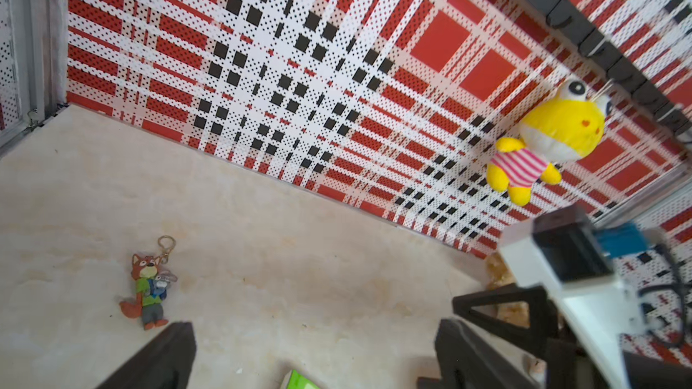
[INFO] fingertip-to-fox keychain charm at pixel (153,279) lateral offset: 18.0cm to the left.
[INFO] approach-axis distance from fingertips to the fox keychain charm at pixel (153,279): 16.9cm.
